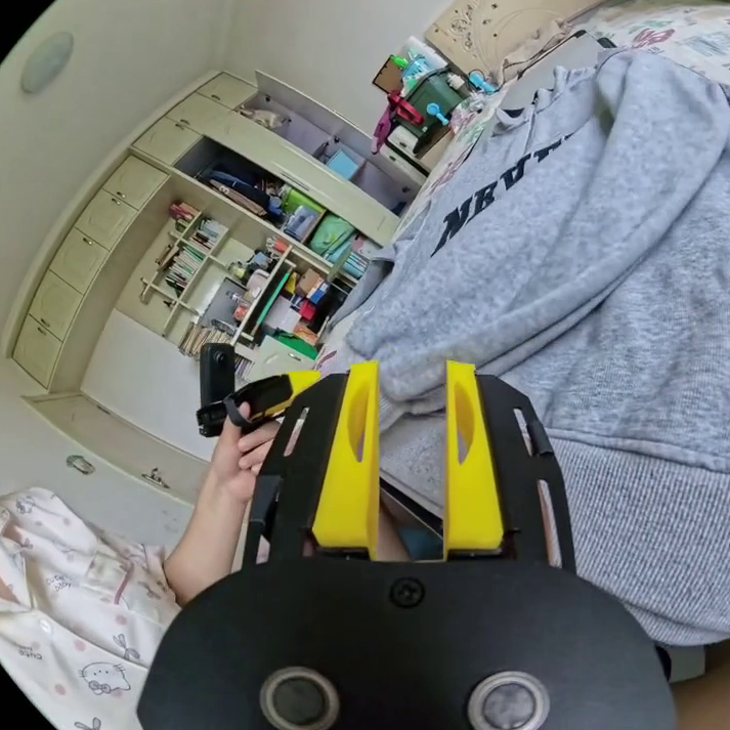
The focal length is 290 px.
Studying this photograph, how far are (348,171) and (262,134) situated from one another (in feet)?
4.022

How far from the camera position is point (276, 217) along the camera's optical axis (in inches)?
125.35

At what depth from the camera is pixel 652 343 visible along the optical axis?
11.8 centimetres

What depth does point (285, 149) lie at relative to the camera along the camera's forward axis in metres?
2.936

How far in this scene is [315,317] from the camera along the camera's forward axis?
12.144 ft

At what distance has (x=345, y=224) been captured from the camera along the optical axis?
3.348 meters

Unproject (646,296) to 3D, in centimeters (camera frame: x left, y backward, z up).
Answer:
(-18.3, -13.0, 4.8)

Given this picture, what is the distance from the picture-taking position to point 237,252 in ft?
11.313

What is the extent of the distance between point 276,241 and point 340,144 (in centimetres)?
167.6

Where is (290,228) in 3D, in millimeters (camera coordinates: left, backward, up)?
(904, -3155, 1580)

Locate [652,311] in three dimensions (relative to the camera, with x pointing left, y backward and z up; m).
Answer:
(-0.179, -0.123, 0.036)

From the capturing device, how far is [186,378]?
11.120ft

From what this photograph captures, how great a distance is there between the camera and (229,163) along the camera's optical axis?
114.62 inches

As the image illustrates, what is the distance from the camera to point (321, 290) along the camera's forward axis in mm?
3289
